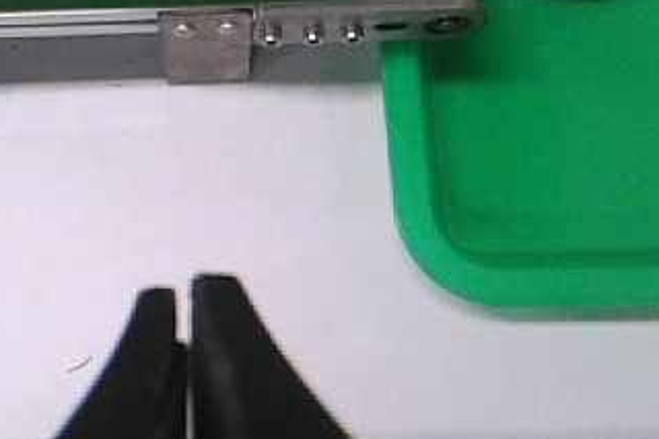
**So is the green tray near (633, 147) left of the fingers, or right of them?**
Right, I think.

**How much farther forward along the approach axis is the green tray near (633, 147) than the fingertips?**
Roughly 260 mm.

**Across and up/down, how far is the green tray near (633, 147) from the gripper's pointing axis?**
The gripper should go 168 mm right and 89 mm down.

